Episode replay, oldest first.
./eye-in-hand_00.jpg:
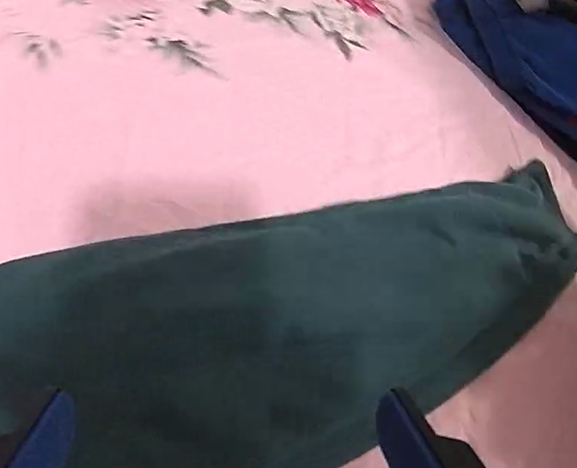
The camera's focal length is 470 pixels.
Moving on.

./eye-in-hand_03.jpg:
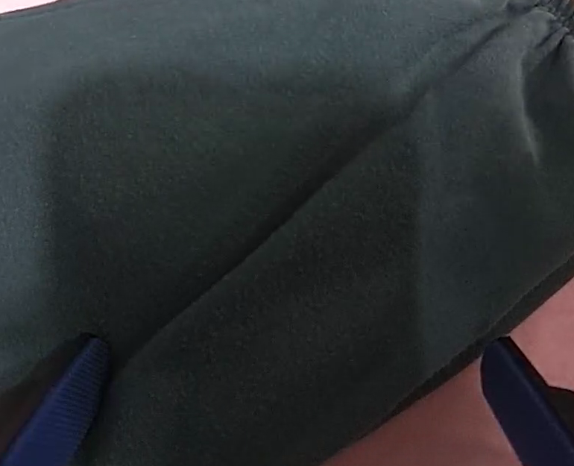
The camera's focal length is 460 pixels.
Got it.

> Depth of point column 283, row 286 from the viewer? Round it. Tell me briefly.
10 cm.
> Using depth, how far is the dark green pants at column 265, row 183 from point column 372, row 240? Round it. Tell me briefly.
I'd say 3 cm.
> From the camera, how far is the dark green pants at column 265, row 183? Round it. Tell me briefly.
Close to 11 cm.
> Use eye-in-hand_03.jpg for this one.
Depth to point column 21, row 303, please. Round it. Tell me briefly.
I'd say 10 cm.
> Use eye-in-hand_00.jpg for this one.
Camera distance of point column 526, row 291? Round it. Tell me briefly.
It's 33 cm away.
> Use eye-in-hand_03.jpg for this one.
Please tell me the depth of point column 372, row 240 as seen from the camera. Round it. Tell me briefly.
Maybe 11 cm.
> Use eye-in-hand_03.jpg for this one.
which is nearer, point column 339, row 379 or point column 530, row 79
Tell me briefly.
Point column 339, row 379 is closer to the camera.
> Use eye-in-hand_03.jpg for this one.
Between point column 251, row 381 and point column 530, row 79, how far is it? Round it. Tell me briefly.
Approximately 13 cm.
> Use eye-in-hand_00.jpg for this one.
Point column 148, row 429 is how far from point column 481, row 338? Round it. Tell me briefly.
About 22 cm apart.
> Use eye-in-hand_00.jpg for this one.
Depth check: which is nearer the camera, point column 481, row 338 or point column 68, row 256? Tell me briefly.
That's point column 68, row 256.
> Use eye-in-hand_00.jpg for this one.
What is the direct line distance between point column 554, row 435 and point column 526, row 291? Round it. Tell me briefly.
Best guess: 11 cm.
